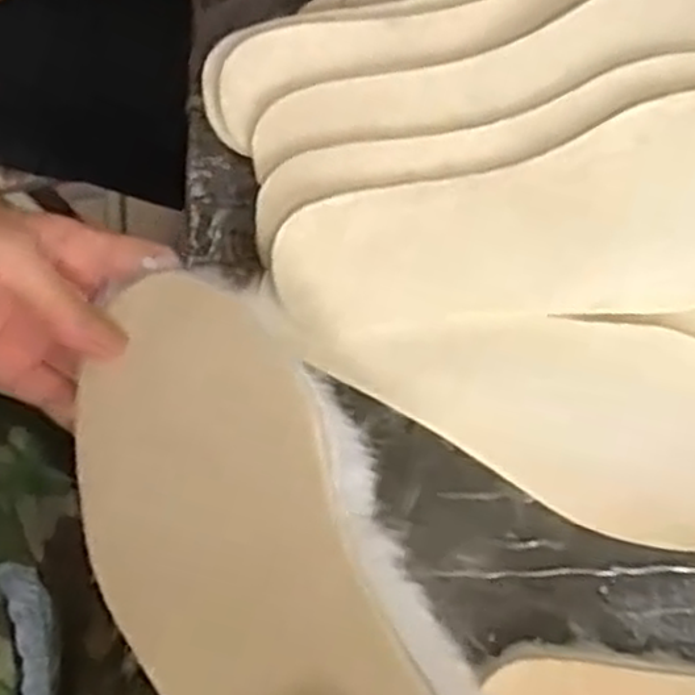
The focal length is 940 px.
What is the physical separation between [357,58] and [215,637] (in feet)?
0.90

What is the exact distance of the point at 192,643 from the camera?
1.012ft

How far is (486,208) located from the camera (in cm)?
43.5

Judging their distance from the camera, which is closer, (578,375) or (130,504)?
(130,504)

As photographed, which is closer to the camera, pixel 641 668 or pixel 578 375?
pixel 641 668

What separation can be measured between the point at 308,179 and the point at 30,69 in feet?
1.03

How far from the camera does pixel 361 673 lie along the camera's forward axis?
266 millimetres

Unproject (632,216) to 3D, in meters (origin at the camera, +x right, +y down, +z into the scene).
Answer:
(0.130, -0.060, 0.419)

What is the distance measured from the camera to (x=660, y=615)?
1.340ft

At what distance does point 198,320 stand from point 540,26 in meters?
0.22

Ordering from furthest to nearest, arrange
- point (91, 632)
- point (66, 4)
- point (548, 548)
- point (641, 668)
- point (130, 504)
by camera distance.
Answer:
point (66, 4) → point (91, 632) → point (548, 548) → point (641, 668) → point (130, 504)

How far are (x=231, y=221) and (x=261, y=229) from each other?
0.05 metres

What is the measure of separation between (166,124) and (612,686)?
0.48 m

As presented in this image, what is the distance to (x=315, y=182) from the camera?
44.6 cm

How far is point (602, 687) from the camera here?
0.38 meters

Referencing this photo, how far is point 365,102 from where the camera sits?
44.4 centimetres

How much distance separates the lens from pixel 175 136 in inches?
26.68

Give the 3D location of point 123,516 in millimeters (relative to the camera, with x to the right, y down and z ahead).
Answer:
(-78, 59, 343)

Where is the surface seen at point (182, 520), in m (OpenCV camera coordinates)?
(-0.055, 0.058, 0.330)

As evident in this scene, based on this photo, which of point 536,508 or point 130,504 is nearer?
point 130,504

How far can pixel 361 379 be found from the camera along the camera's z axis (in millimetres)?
446

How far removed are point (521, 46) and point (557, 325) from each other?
0.435ft

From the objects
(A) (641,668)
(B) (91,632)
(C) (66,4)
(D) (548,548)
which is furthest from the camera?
(C) (66,4)
